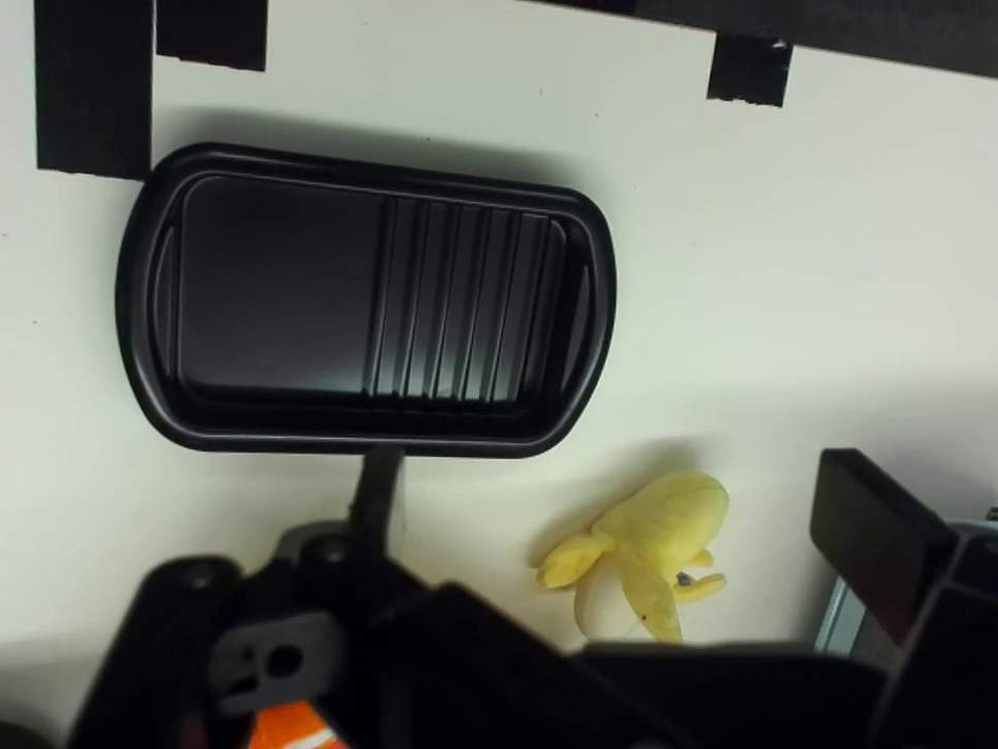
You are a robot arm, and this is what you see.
The horizontal direction the black tray at (365, 303) must move in the image to reach the yellow banana plush at (656, 532) is right.
Sliding the yellow banana plush at (656, 532) over to the black tray at (365, 303) would move it in the image in this vertical direction: up.
